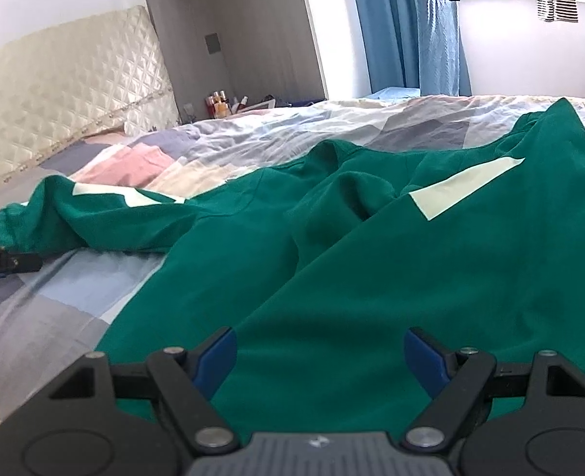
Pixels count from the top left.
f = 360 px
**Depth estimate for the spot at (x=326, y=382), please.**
192 mm

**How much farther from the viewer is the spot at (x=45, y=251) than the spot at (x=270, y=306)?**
273 mm

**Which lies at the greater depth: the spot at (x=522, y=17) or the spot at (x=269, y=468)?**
the spot at (x=522, y=17)

